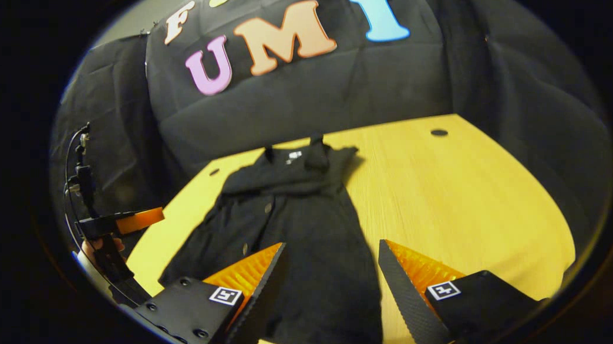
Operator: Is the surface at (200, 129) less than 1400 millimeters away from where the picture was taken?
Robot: yep
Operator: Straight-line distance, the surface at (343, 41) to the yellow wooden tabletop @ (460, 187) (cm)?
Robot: roughly 62.7 centimeters
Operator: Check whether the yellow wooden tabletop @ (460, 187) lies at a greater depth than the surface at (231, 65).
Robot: nope
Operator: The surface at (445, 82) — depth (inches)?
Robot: roughly 18.8 inches
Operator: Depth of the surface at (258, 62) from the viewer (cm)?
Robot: roughly 63.7 centimeters
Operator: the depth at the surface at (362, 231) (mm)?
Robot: roughly 263 millimeters
